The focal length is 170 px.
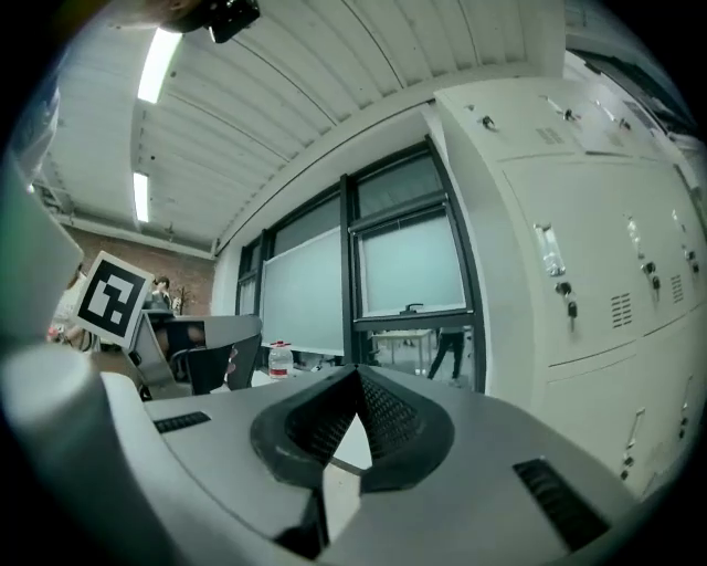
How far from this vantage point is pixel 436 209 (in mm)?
1108

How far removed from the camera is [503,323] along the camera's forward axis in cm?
37.8

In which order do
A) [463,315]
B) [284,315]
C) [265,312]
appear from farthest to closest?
1. [265,312]
2. [284,315]
3. [463,315]

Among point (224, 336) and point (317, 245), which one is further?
point (317, 245)

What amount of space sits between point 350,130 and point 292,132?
62.4 centimetres

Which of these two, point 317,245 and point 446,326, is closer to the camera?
point 446,326

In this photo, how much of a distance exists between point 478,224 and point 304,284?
1.652m

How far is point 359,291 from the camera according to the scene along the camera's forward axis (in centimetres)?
135.8

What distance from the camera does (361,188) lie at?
1.712 m

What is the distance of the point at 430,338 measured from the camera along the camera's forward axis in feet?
3.634

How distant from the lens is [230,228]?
8.612 ft

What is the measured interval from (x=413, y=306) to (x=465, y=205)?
0.715m

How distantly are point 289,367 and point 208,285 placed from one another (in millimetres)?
3150

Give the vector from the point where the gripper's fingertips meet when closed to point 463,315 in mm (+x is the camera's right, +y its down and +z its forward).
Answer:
(645, 145, 774)

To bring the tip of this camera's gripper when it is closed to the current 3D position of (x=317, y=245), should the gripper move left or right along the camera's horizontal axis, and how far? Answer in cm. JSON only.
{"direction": "left", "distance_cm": 41.3}

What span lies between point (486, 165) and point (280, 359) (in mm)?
1916

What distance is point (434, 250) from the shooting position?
1111 mm

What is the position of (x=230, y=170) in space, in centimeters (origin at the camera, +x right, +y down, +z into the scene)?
(-160.5, -142.8, 159.9)

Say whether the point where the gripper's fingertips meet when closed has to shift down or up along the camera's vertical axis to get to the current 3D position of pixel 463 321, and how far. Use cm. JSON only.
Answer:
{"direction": "down", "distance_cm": 17.8}

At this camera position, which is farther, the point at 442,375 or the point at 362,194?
the point at 362,194

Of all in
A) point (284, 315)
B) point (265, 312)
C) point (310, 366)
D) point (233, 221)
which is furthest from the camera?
point (233, 221)

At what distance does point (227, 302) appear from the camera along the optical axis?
2562 mm

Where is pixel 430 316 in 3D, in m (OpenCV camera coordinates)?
(0.473, 0.219, 0.998)

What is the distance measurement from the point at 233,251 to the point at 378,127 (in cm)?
316.3

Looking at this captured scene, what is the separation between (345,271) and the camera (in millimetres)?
1368

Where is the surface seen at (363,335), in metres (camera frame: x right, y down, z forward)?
(0.068, 0.440, 1.339)

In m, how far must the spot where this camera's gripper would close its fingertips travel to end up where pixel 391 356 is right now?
1.286
